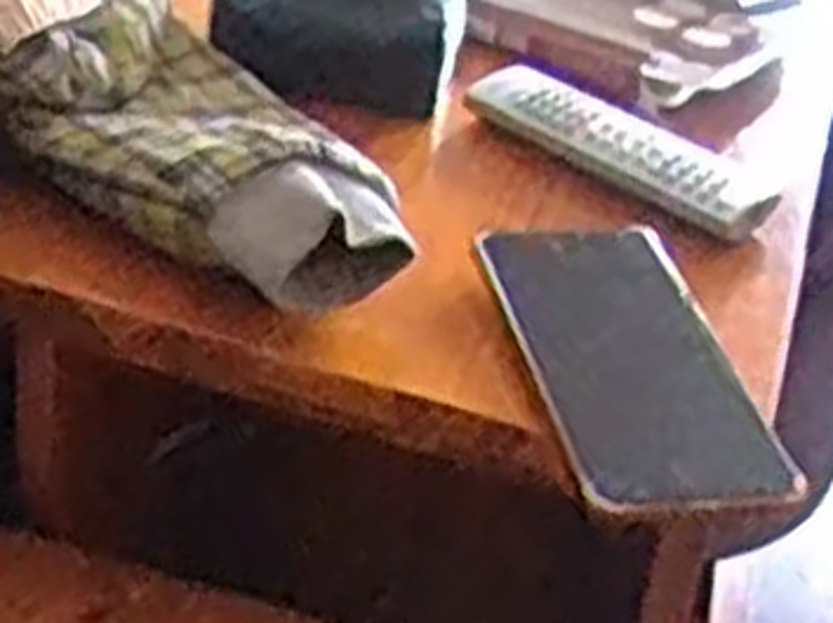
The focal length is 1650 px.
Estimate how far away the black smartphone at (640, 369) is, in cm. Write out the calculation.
Edge pixels: (478, 238), (803, 497)
Real span across the view ≈ 16.1 cm
Span in pixels = √((803 − 478)² + (497 − 238)²) = 416 px
Depth = focal length × real span / span in pixels = 1650 × 16.1 / 416 = 63.9 cm
